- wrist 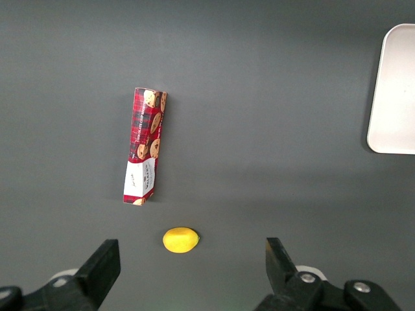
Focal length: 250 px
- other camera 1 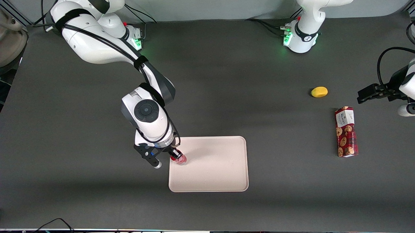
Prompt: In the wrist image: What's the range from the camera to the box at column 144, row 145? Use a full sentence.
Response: Relative to the camera, the box at column 144, row 145 sits at a depth of 49.1 cm.

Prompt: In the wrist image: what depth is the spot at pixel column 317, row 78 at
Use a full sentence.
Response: The estimated depth of the spot at pixel column 317, row 78 from the camera is 53.7 cm.

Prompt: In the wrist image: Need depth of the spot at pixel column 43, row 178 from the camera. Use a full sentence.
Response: Looking through the camera, the spot at pixel column 43, row 178 is about 57.1 cm away.

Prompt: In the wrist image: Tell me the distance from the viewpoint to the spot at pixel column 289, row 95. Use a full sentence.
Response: Along the camera's viewing axis, the spot at pixel column 289, row 95 is 54.3 cm out.

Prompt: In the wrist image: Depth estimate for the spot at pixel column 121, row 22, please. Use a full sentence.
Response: The image puts the spot at pixel column 121, row 22 at a depth of 51.1 cm.

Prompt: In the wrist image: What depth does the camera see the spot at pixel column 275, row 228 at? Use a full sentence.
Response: By my estimate, the spot at pixel column 275, row 228 is 60.3 cm from the camera.

